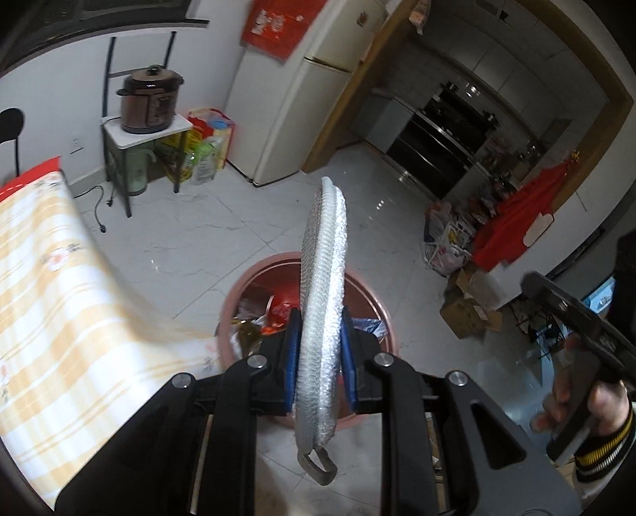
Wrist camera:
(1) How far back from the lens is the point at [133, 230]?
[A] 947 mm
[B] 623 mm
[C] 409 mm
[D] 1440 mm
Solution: A
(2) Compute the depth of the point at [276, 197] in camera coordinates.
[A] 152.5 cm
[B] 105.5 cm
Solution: A
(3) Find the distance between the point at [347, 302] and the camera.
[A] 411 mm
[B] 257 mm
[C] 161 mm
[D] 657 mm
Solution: A
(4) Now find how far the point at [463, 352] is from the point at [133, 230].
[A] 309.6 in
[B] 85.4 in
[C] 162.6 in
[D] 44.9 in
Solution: B
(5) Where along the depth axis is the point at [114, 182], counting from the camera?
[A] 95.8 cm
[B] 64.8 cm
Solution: A
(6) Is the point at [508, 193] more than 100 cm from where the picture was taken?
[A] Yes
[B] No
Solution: A
